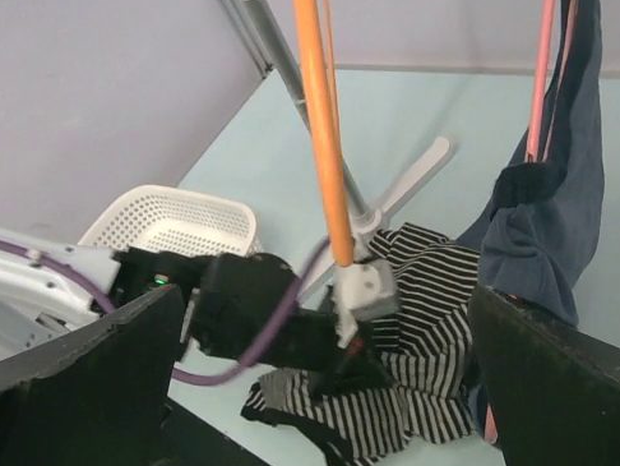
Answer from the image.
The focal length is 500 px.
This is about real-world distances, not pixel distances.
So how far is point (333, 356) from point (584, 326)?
293 mm.
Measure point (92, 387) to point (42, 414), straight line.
16 mm.
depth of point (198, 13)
1048 mm.
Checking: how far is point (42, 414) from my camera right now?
79 mm.
